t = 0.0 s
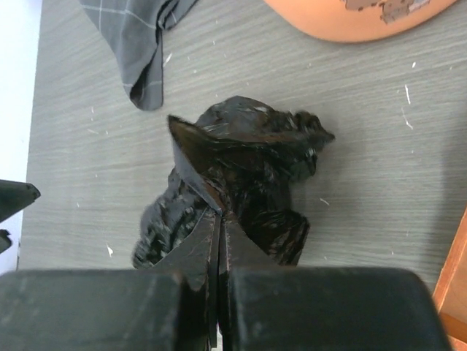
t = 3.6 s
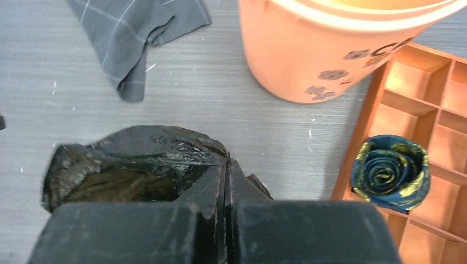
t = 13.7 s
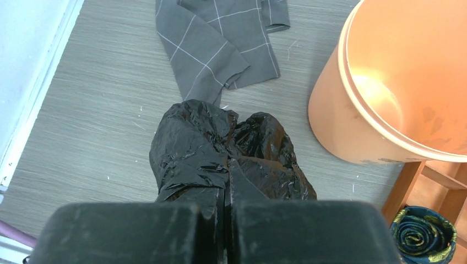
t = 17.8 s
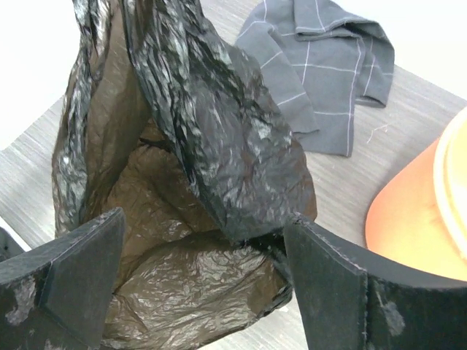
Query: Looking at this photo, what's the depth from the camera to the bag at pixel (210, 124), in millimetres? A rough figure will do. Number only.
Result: 201
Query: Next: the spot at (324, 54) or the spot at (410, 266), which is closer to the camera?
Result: spot at (410, 266)
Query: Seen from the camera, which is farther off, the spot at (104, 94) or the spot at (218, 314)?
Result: spot at (218, 314)
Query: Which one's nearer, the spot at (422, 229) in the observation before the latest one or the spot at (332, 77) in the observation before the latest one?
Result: spot at (332, 77) in the observation before the latest one
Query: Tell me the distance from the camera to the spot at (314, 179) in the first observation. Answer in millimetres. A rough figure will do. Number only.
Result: 304
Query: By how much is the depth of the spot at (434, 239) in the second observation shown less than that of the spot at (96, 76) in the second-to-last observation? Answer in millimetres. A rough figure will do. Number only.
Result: 215
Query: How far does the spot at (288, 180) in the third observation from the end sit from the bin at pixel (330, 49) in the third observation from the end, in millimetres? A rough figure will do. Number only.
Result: 225
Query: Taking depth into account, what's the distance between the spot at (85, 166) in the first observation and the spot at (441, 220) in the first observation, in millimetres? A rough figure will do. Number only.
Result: 511
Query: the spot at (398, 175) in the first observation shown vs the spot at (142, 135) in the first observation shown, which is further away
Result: spot at (142, 135) in the first observation shown
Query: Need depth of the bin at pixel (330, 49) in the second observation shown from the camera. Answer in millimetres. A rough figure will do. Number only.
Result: 219
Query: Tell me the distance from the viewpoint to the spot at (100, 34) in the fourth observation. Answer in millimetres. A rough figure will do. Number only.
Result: 176
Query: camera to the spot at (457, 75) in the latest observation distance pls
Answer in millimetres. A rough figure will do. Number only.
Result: 624
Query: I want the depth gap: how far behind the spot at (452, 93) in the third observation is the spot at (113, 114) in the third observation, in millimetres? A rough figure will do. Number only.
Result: 161
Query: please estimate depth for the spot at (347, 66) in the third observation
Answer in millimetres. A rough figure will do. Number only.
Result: 273
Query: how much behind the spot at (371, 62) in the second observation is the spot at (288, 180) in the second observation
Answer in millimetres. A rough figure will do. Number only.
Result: 138
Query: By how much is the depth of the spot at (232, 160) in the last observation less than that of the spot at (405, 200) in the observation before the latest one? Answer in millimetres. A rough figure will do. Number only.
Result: 207
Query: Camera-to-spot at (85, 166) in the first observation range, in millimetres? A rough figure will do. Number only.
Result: 538
